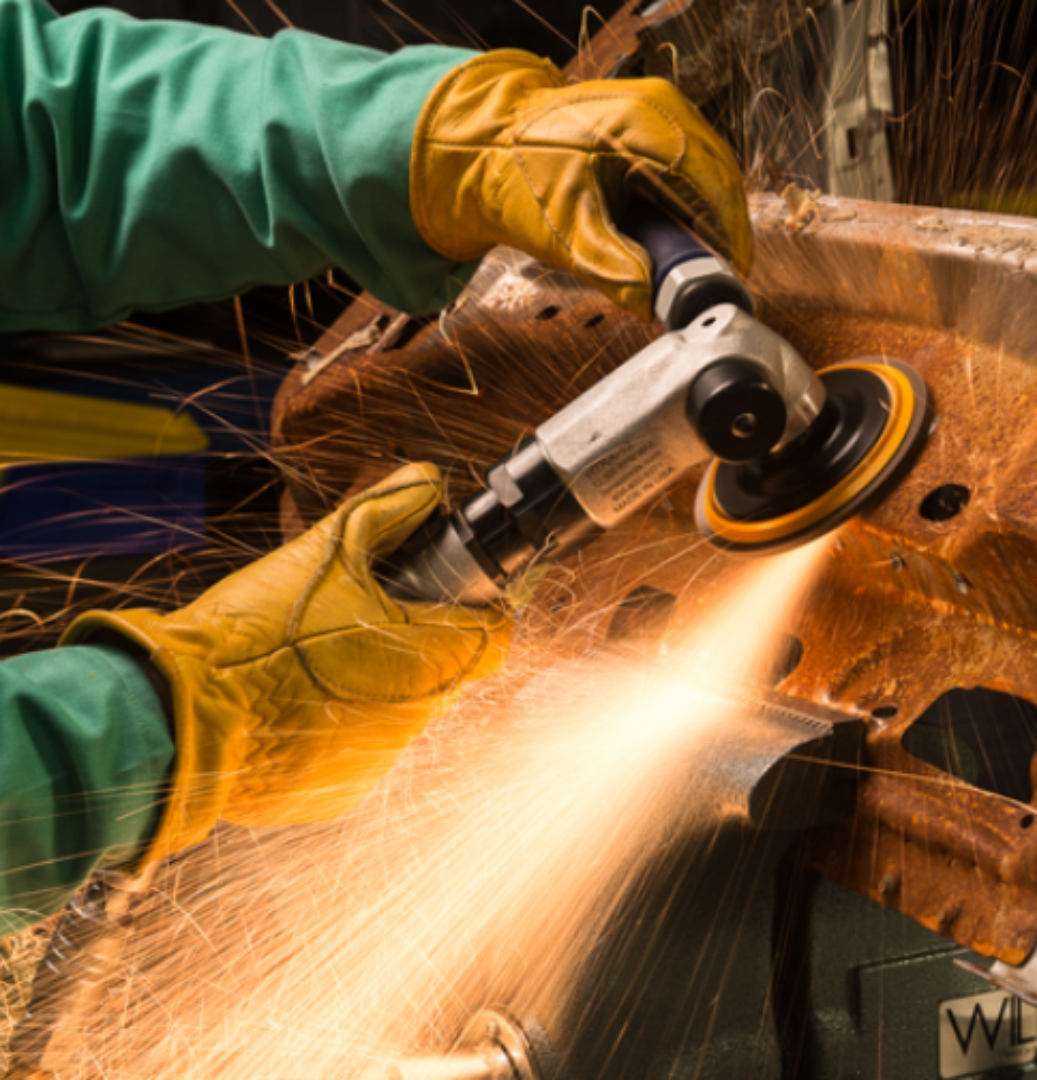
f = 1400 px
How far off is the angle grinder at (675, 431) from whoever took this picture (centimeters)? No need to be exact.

61 centimeters

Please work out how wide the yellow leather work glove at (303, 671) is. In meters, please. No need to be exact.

0.12 meters

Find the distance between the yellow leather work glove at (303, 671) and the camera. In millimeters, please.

682 millimeters

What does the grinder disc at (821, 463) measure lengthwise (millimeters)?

122 millimeters

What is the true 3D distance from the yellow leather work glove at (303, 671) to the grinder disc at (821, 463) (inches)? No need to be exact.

10 inches

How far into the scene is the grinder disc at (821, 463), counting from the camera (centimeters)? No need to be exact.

64 centimeters

